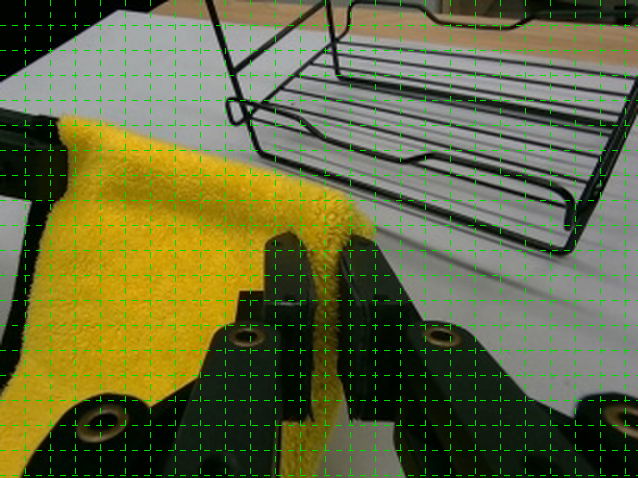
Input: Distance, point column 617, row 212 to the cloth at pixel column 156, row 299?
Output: 0.224 m
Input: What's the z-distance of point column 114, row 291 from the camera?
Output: 0.151 m
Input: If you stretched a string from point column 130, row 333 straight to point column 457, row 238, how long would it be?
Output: 0.167 m
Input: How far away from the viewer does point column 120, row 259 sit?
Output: 0.152 m
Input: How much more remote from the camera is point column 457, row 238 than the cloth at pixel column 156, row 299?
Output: 0.089 m
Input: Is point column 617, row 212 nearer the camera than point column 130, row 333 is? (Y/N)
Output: N
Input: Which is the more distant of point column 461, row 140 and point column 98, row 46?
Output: point column 98, row 46
